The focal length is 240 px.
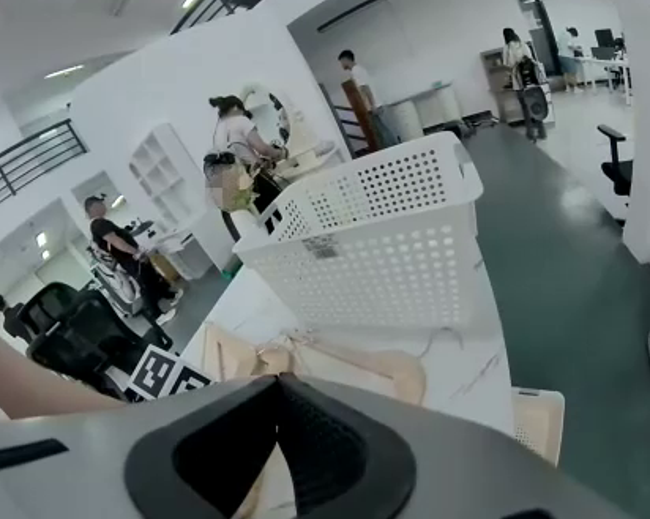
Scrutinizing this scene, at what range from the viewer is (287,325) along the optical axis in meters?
0.49

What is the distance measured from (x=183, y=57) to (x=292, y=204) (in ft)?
8.05

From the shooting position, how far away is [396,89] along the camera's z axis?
134.08 inches

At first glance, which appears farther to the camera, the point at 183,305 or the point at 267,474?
the point at 183,305

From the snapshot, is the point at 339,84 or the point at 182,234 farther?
the point at 339,84

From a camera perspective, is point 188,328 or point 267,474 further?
point 188,328

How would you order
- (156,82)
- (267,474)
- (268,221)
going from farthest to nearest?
(156,82) → (268,221) → (267,474)

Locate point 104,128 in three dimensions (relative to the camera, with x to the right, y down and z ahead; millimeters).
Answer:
(-3038, -1919, 2247)

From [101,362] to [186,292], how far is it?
6.885 ft

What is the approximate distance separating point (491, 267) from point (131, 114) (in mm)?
3886

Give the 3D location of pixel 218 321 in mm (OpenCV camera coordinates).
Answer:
(-295, 176, 616)

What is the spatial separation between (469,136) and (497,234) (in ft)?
7.62

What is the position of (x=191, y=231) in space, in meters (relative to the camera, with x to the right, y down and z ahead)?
(-1.468, -0.321, 2.370)

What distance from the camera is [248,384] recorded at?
92 millimetres

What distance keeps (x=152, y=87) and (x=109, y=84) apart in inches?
33.40

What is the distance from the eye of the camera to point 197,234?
7.960 ft

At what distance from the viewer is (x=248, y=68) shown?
1.66 metres

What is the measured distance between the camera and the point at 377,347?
1.214 feet

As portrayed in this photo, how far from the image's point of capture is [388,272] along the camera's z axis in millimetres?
300

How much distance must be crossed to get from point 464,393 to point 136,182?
153.93 inches

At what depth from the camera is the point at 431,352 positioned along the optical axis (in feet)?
1.08

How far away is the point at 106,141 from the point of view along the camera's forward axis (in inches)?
93.12

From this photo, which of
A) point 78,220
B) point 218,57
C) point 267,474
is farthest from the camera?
point 78,220
